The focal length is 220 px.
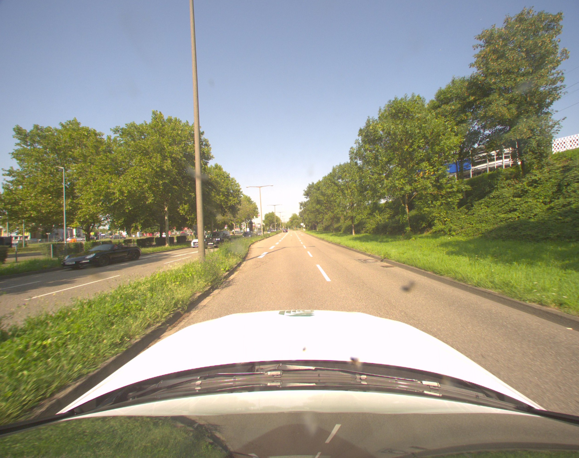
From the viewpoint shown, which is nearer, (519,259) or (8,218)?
(519,259)

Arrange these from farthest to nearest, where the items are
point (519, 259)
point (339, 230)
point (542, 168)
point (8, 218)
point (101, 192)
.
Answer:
point (339, 230) → point (8, 218) → point (101, 192) → point (542, 168) → point (519, 259)

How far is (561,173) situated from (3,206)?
143ft

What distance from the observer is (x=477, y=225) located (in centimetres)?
1390

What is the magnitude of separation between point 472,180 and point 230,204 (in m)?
35.9

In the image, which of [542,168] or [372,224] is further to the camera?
[372,224]

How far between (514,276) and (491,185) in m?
15.5

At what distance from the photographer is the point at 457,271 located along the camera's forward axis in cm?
578

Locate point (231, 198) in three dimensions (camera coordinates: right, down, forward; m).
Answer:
(-11.23, -5.31, 39.25)

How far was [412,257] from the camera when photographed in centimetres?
823

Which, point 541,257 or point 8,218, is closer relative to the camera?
point 541,257

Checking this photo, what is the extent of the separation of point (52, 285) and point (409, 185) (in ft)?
62.4

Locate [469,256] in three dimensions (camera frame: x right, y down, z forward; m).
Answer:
(6.36, 1.03, 7.85)

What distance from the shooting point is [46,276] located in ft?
31.5

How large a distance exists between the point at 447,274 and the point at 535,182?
544 inches

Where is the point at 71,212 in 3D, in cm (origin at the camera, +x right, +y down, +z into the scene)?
(-2426, -161, 2364)

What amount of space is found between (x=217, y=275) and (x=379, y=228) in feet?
78.1

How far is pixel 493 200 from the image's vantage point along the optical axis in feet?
50.3

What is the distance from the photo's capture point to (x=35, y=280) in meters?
8.93

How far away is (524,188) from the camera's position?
13363 mm

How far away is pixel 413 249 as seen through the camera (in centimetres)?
1063

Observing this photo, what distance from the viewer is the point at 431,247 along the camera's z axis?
10.1m

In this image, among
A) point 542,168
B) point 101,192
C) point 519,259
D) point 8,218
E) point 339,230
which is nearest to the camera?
point 519,259
